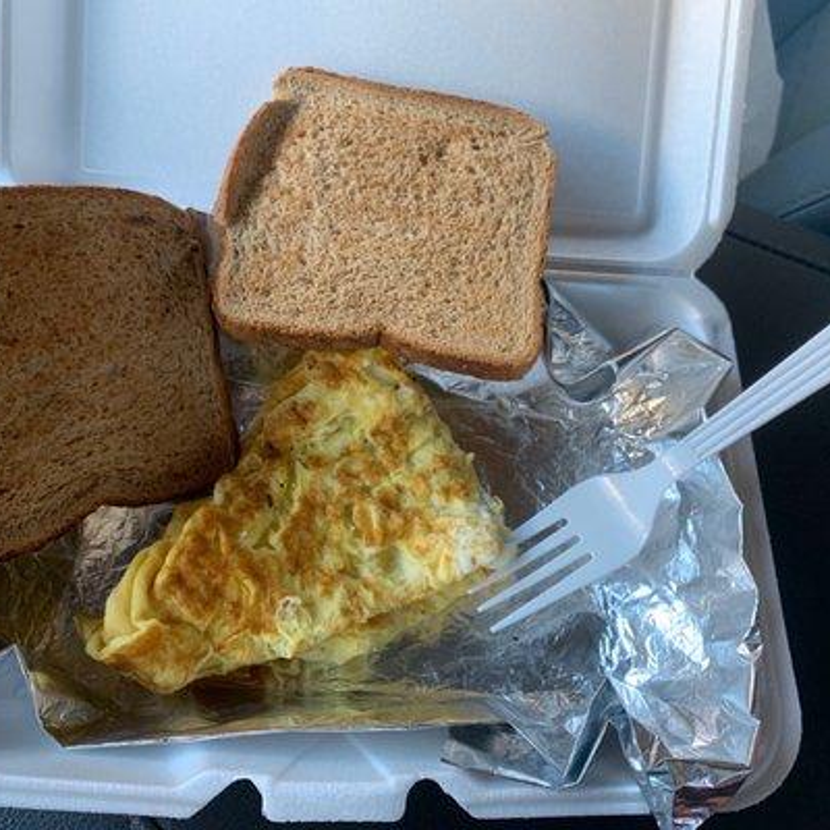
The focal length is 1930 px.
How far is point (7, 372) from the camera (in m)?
0.553
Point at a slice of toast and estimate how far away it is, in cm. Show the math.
Location: (386, 227)
Edge pixels: (220, 194), (544, 256)
Apparent span = √((544 − 220)² + (256 − 194)²) = 330 px
Physical span ≈ 10.0 cm
Distance = focal length × physical span ÷ apparent span = 1930 × 10.0 ÷ 330 = 58.5 cm
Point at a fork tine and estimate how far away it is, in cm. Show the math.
Location: (548, 596)
Edge pixels: (492, 631), (590, 571)
Apparent span = √((590 − 492)² + (631 − 571)²) = 115 px
Physical span ≈ 3.4 cm
Distance = focal length × physical span ÷ apparent span = 1930 × 3.4 ÷ 115 = 57.1 cm
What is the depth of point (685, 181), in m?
0.601
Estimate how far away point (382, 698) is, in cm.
57.6
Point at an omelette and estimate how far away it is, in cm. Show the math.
Location: (306, 532)
Edge pixels: (111, 665), (447, 432)
Apparent span = √((447 − 111)² + (665 − 432)²) = 409 px
Physical span ≈ 12.0 cm
Distance = focal length × physical span ÷ apparent span = 1930 × 12.0 ÷ 409 = 56.6 cm
